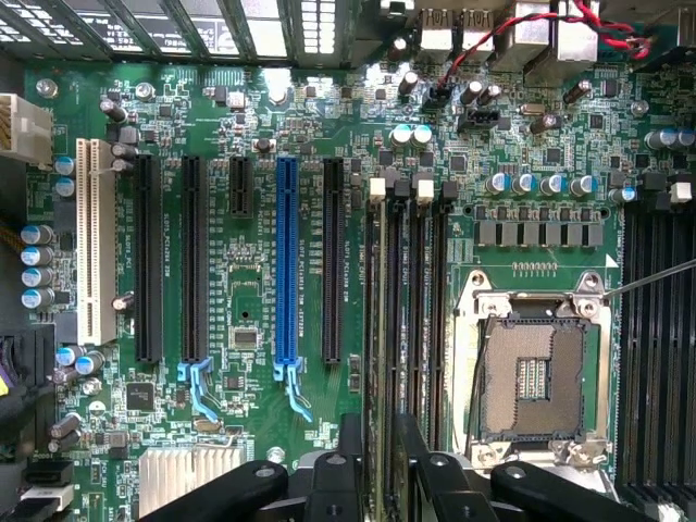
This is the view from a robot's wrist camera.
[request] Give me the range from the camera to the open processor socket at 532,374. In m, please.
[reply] 0.204 metres
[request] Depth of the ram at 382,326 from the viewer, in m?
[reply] 0.199 metres
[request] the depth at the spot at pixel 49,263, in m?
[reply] 0.188 metres
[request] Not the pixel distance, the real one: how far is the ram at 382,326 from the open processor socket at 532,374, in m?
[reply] 0.076 metres
